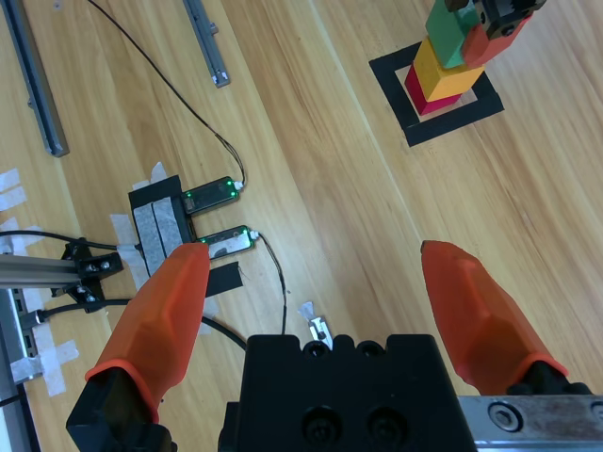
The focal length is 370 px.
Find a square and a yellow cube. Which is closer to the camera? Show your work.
Square: at (419, 132), depth ≈ 36.9 cm
Yellow cube: at (440, 84), depth ≈ 30.3 cm
Depths: 30.3 < 36.9
Closer: yellow cube
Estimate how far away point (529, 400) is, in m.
0.074
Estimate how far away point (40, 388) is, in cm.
36.1
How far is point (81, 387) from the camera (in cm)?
35.8
